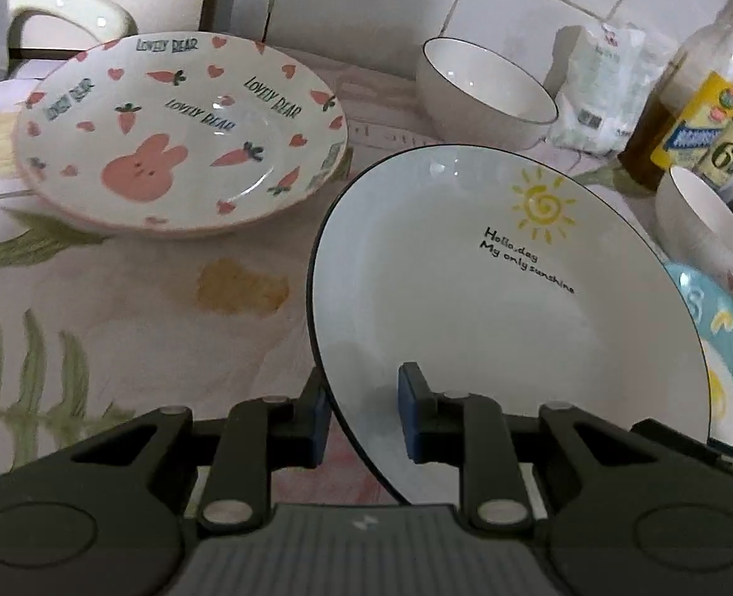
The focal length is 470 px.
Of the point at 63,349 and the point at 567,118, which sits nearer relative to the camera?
the point at 63,349

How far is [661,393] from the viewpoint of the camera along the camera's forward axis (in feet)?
0.616

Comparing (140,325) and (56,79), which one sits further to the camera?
(56,79)

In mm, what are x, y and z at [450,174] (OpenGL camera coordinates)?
(39, 57, -210)

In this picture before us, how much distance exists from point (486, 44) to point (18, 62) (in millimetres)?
414

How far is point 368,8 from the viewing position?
1.138ft

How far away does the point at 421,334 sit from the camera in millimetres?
180

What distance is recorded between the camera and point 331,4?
34.0cm

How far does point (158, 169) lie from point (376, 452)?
0.203 meters

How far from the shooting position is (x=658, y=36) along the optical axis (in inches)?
13.50

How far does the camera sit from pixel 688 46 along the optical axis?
0.359 metres

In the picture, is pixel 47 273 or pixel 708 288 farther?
pixel 708 288

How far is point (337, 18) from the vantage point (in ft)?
1.159

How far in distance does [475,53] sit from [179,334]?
33.2cm

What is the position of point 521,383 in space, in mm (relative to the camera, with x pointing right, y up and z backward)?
(65, -36, -187)

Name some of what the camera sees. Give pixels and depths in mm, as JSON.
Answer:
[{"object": "tilted sun plate", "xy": [507, 307], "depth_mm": 204}]

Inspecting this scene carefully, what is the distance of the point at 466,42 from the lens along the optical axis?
0.355 meters

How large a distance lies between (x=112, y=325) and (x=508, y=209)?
7.71 inches
